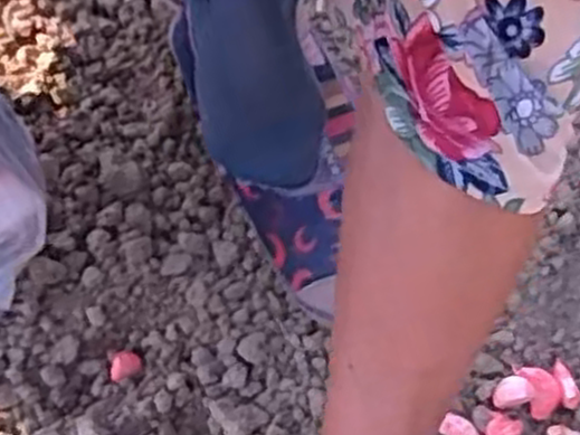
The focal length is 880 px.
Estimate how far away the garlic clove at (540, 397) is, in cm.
46.6
